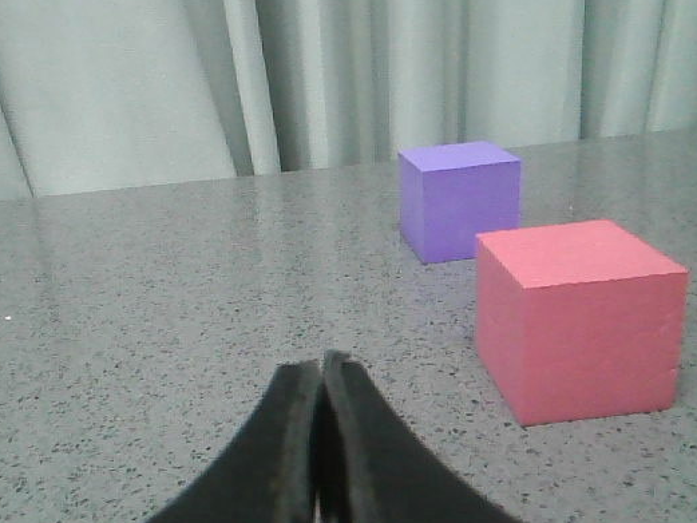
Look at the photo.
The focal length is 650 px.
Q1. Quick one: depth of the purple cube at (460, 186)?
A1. 15.3 in

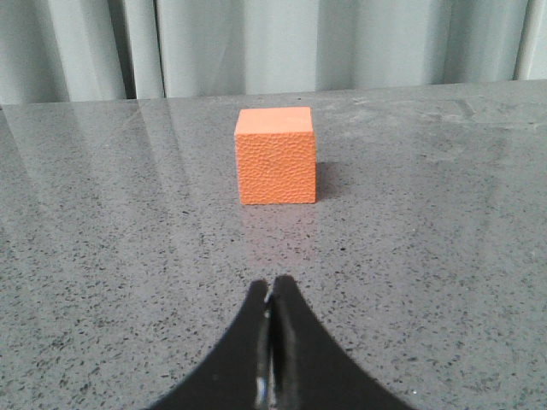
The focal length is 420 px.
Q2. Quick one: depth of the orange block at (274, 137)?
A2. 12.0 in

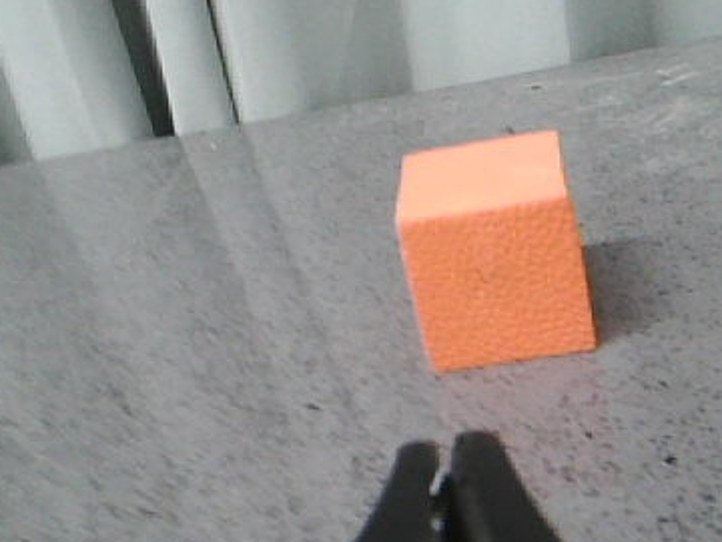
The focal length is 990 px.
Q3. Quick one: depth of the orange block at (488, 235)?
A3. 12.9 in

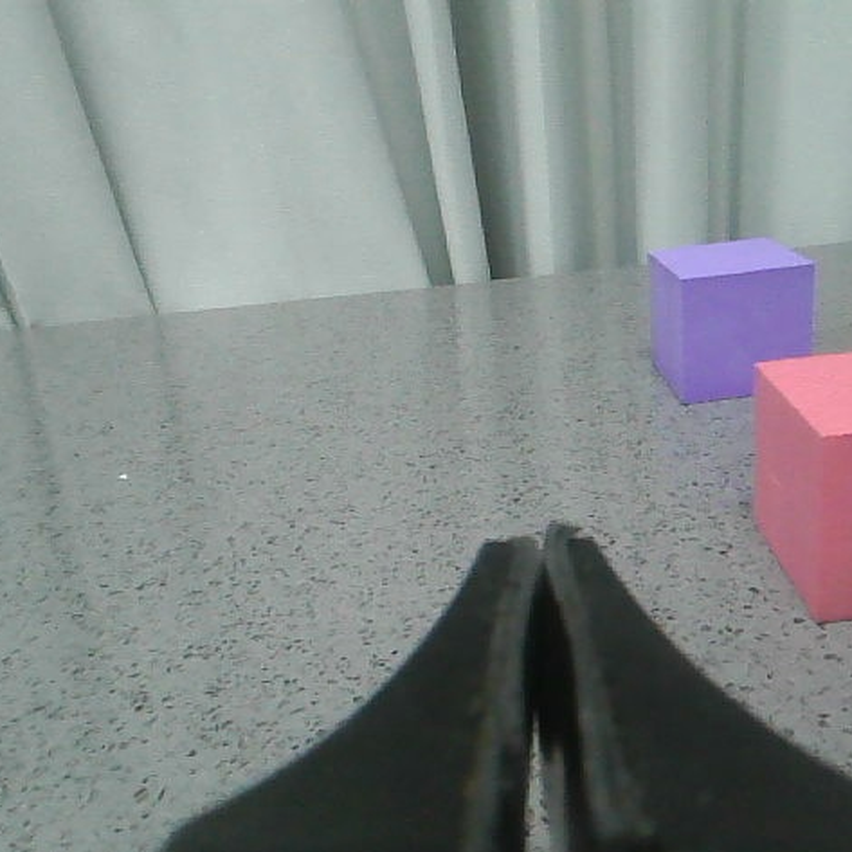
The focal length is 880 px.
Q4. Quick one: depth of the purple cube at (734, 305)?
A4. 15.3 in

